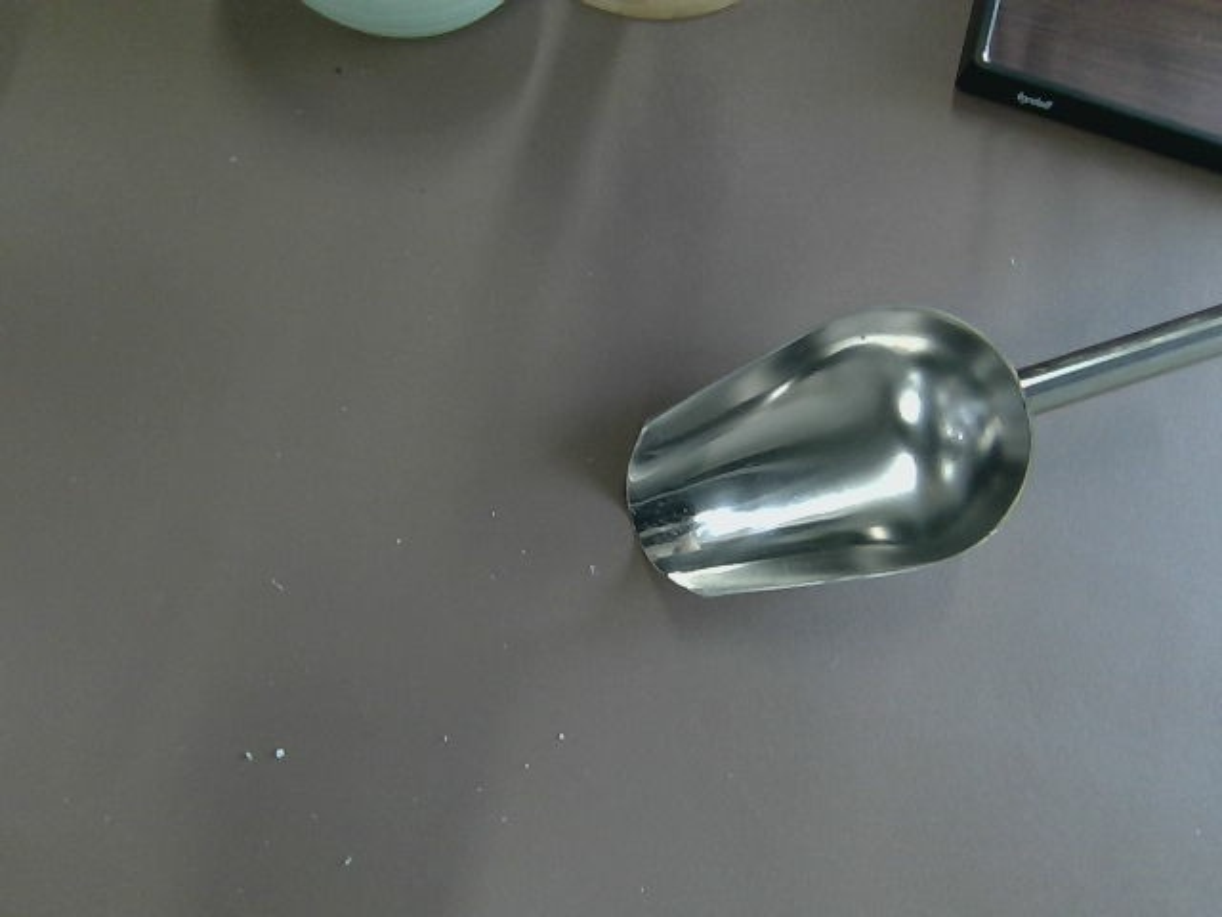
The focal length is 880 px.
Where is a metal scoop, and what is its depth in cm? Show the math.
Location: (863, 449)
Opposite edges: (912, 310), (945, 556)
Apparent size = √((945 - 912)² + (556 - 310)²) = 248 px
True size ≈ 9.2 cm
Depth = focal length · true size / apparent size = 880 · 9.2 / 248 = 32.6 cm
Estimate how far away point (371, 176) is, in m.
0.37
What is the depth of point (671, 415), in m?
0.33
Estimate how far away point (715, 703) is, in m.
0.34
